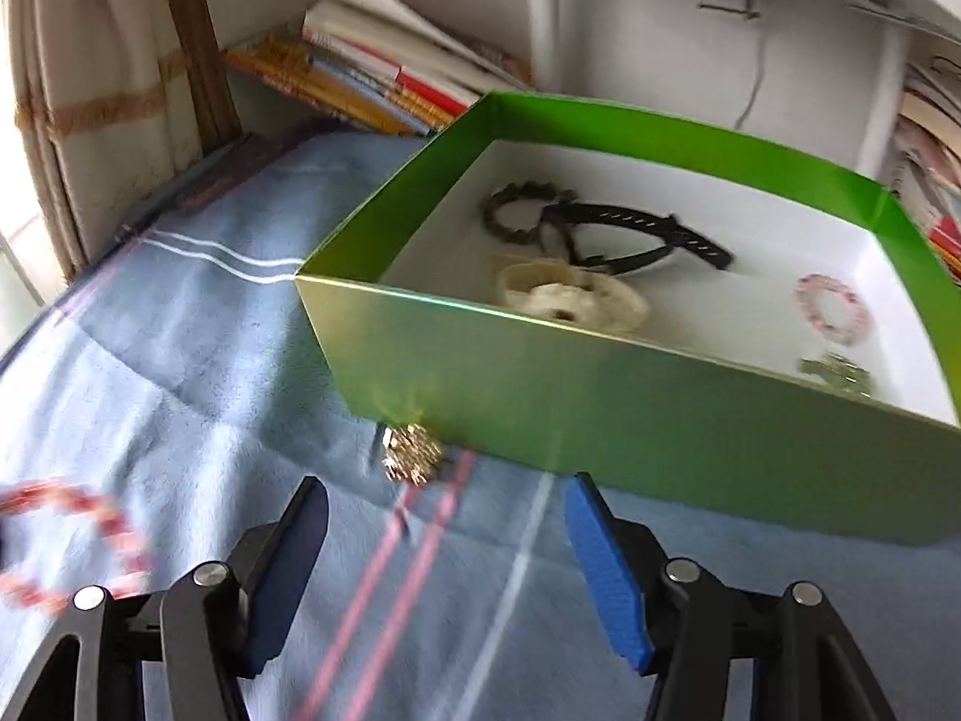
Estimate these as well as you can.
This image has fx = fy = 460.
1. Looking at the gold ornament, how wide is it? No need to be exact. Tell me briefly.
2 cm or so.
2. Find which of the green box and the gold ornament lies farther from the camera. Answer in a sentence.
It's the gold ornament.
